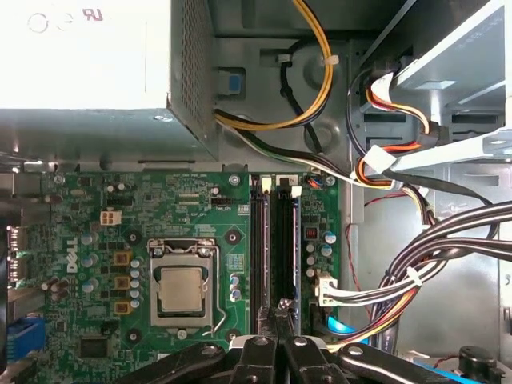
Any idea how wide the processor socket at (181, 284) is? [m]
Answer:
0.047 metres wide.
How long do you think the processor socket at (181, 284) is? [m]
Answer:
Roughly 0.066 metres.
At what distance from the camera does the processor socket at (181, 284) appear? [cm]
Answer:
Around 23.3 centimetres.
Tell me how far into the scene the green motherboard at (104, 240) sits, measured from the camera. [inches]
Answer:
Around 9.4 inches.
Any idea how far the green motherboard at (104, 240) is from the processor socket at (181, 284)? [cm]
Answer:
I'd say 6.8 centimetres.
